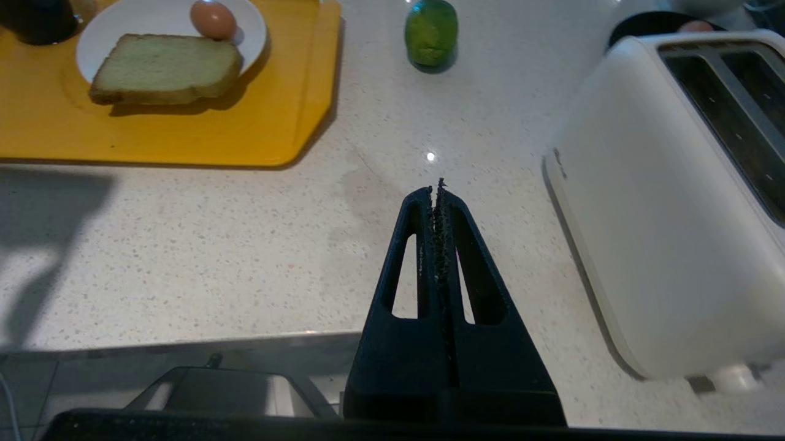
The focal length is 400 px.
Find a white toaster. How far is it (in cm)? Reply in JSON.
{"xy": [668, 201], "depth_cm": 25.2}
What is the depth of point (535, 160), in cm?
43.2
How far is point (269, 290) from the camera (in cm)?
34.7
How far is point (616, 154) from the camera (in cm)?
29.7
